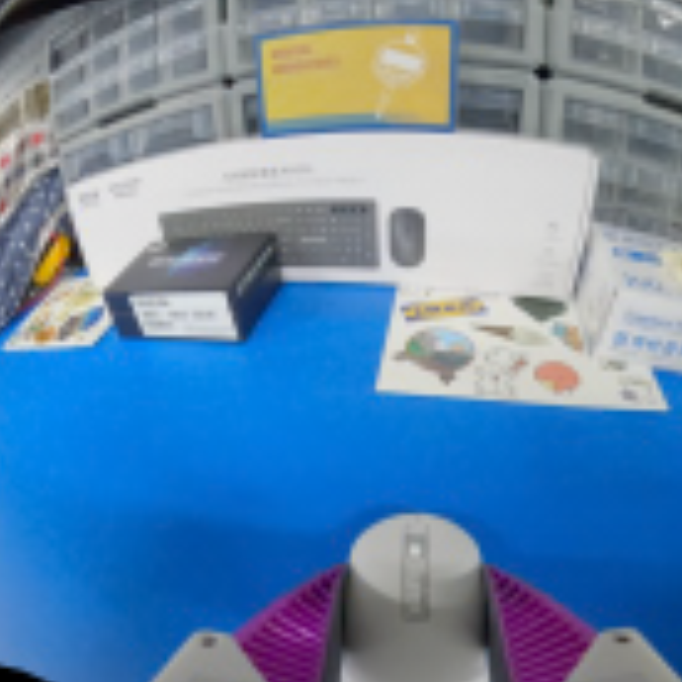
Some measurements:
Please tell me the depth of the spot at (x=560, y=427) as seen from the camera. (Unit: centimeters) Number only. 23.9
So how far away from us is the spot at (x=644, y=476) in this picture? (Unit: centimeters) Number only. 20.0
I'm wondering how far the spot at (x=96, y=116) is from the spot at (x=570, y=338). (Unit: centimeters) Number only. 56.7
